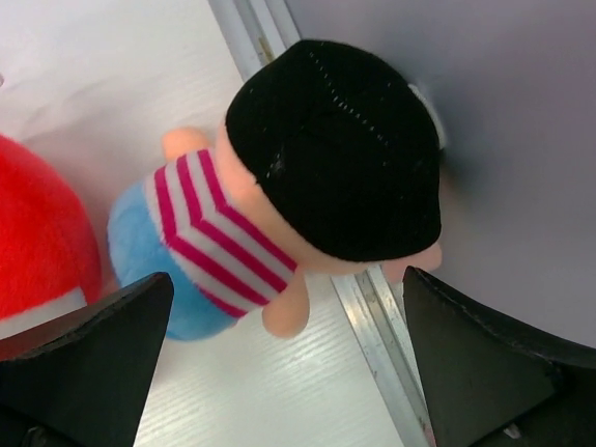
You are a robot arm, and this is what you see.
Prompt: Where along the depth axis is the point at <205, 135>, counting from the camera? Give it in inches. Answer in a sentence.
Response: The point at <205, 135> lies at roughly 9.7 in from the camera.

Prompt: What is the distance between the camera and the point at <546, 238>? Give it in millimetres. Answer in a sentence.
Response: The depth of the point at <546, 238> is 141 mm.

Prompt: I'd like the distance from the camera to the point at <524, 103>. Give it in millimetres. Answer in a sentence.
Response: The z-distance from the camera to the point at <524, 103> is 124 mm.

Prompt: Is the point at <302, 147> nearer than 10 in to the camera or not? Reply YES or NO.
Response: YES.

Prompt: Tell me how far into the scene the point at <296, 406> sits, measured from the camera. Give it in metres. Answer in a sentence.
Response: In camera coordinates, the point at <296, 406> has a depth of 0.258 m.

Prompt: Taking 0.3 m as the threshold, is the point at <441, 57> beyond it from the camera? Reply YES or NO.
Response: NO.

